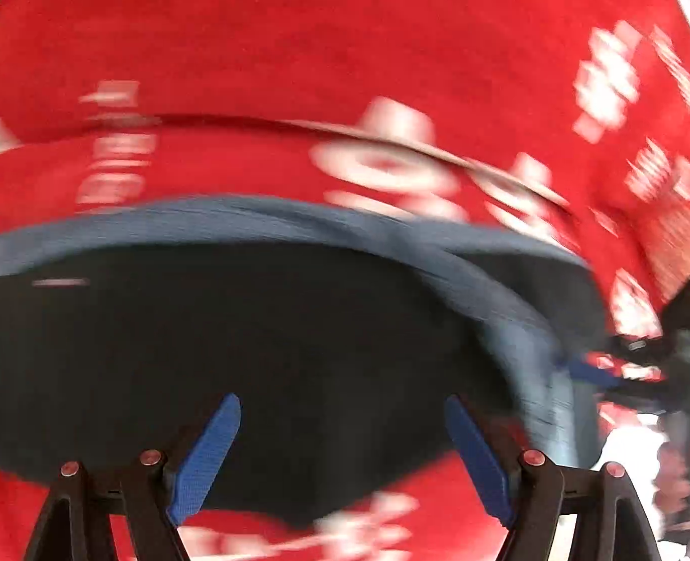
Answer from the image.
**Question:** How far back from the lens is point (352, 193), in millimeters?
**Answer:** About 237 mm.

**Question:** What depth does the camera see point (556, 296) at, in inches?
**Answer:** About 11.3 in.

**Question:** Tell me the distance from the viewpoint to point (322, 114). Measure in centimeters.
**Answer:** About 22.8 cm.

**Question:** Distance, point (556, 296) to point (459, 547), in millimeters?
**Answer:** About 272 mm.

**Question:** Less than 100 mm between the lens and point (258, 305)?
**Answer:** Nope.

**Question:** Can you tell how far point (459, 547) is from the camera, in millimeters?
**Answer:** About 171 mm.

